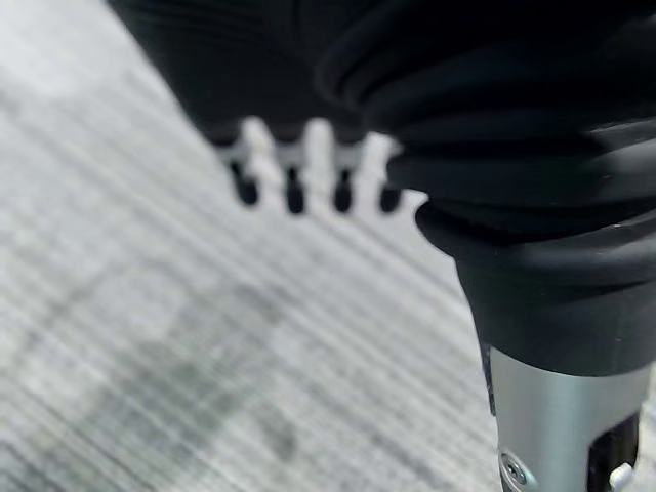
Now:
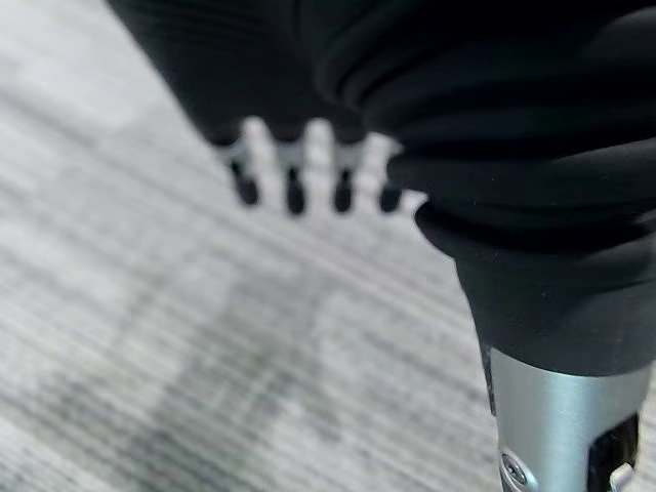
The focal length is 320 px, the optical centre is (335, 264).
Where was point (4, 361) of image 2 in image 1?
out of view
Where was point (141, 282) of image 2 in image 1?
[17, 259]
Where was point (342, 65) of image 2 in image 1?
on the gripper
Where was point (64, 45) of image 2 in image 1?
[11, 3]
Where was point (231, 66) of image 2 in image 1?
on the gripper
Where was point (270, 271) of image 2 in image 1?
[177, 269]
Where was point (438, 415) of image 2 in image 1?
[331, 450]
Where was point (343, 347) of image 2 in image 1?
[242, 364]
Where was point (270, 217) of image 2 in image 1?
[191, 213]
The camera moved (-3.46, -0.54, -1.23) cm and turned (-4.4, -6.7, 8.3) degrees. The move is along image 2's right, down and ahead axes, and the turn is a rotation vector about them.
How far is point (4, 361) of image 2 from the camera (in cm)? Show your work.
Match in image 1: out of view, so can't triangulate
Depth by eye ≈ 20.7 cm
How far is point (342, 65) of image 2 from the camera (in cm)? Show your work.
Match in image 1: it moves with the camera, so can't triangulate
Depth by eye ≈ 6.4 cm
